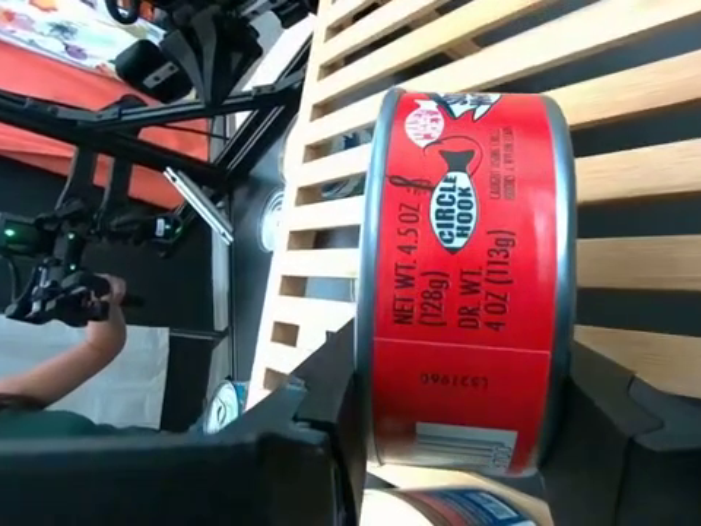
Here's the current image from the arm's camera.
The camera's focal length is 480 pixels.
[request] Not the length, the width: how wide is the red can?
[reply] 3.6 cm
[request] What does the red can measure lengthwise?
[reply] 7.3 cm
